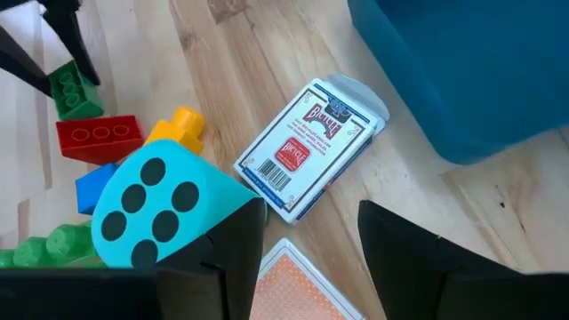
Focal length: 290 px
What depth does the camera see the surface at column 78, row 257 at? I'd estimate 23 cm.
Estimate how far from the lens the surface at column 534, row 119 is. Estimated at 20 cm.
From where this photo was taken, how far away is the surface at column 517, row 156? 19 cm or so.
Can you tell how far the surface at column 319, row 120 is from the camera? Estimated at 22 cm.
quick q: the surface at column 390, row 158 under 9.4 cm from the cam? No
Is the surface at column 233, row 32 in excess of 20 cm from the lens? Yes
